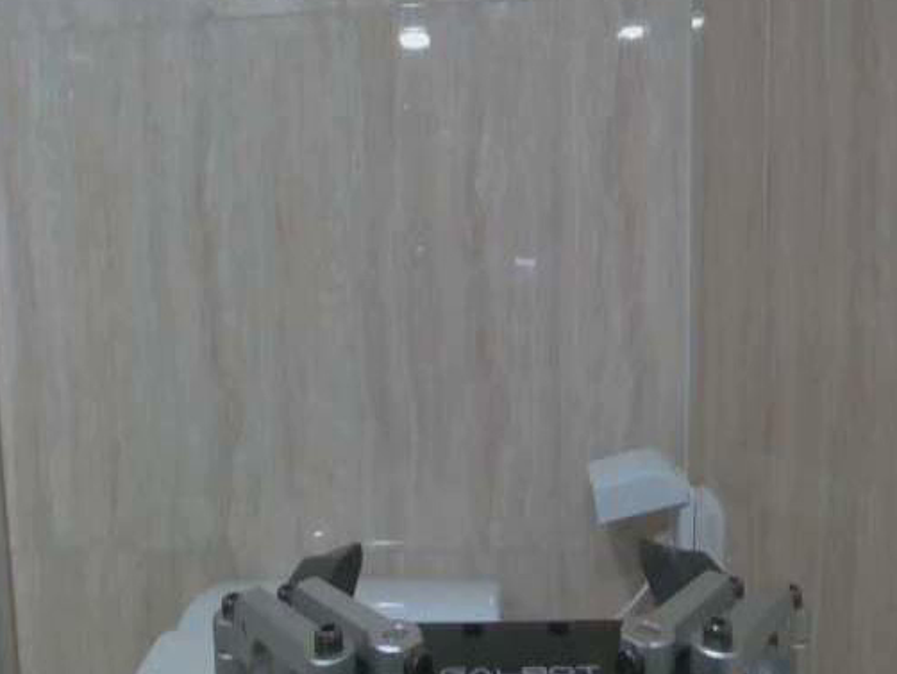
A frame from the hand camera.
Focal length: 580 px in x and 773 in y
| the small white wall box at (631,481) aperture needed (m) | 0.102 |
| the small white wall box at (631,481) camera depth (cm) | 68.0 |
